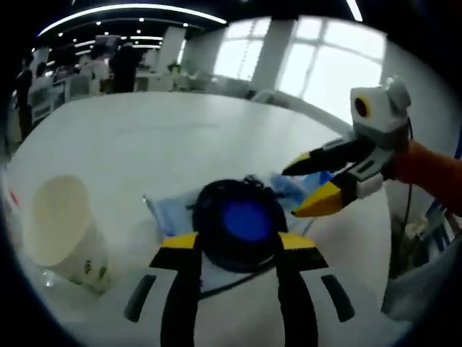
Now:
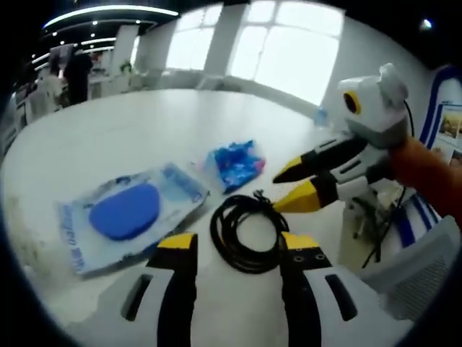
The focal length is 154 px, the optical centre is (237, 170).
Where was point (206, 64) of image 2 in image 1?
[254, 76]
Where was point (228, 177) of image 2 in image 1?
hidden
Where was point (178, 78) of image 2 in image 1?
[226, 86]
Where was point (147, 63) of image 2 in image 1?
[194, 67]
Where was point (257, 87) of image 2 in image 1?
[305, 105]
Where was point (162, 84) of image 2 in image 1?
[210, 89]
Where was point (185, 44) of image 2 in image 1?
[233, 53]
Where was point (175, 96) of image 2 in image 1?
[236, 104]
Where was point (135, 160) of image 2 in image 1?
[231, 164]
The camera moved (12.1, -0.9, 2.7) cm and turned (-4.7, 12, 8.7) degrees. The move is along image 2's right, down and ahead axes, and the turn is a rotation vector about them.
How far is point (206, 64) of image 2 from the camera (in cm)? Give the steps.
Same point in image 1: (254, 76)
Lens distortion: too large to triangulate
Depth ≈ 258.1 cm
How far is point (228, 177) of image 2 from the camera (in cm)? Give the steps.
Same point in image 1: hidden, so can't triangulate
Depth ≈ 26.2 cm
